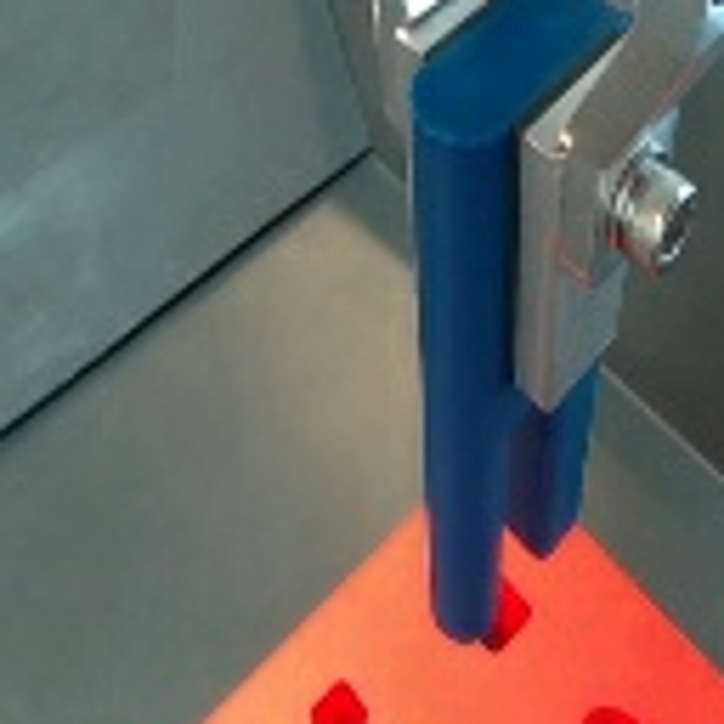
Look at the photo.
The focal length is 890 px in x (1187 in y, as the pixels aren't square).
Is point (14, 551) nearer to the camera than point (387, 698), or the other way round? point (387, 698)
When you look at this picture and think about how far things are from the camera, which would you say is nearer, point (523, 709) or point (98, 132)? point (523, 709)
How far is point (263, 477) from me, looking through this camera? 47.3 cm
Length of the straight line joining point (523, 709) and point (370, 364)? 20.7 cm
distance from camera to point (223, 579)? 44.3 cm
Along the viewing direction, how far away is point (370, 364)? 50.7 cm
